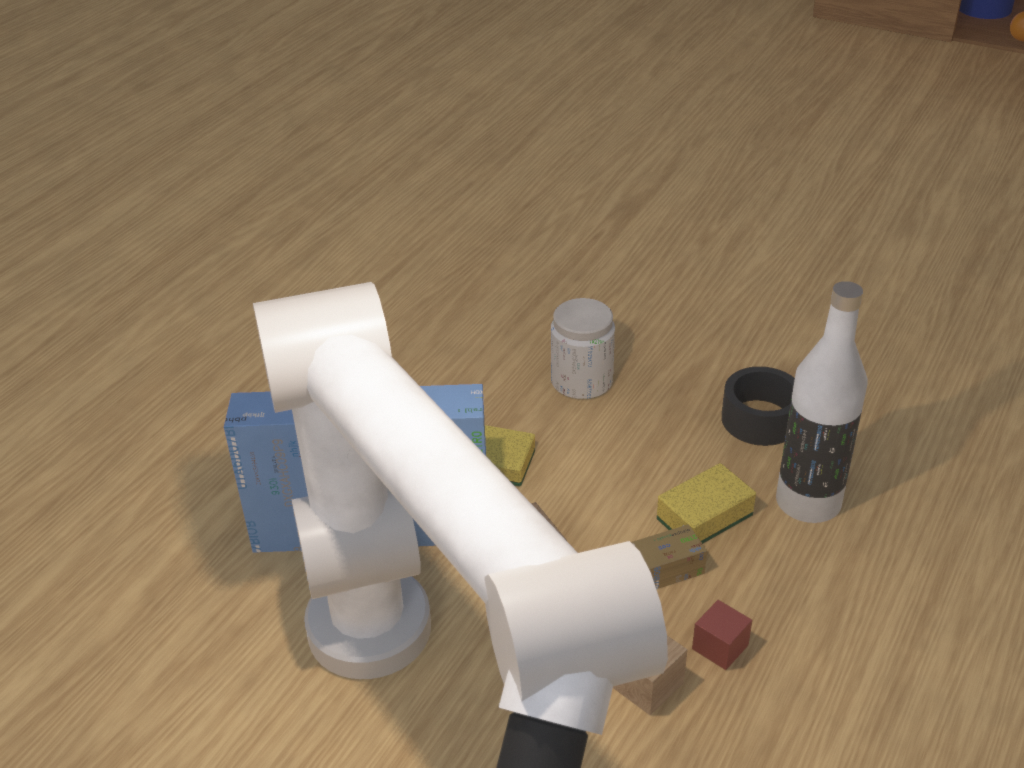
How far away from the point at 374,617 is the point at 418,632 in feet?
0.173

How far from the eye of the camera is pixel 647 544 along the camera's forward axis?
132.5cm

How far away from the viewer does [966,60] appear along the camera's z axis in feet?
7.645

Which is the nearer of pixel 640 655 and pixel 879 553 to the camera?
pixel 640 655

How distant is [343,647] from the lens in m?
1.230

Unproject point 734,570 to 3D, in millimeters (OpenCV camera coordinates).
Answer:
(247, 207, 1344)

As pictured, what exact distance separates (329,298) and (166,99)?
138.2cm

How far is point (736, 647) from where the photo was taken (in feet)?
4.049

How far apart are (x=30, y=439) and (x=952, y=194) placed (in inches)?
56.48

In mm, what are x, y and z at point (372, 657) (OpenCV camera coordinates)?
(-141, 276, 1221)

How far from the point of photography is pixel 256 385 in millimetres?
1614

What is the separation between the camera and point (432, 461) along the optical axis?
949 millimetres

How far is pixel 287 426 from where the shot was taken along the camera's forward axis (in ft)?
4.137

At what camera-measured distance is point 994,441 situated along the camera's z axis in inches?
58.93

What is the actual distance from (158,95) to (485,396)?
110.3cm

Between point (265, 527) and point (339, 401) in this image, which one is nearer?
point (339, 401)

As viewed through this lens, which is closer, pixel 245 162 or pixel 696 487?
pixel 696 487
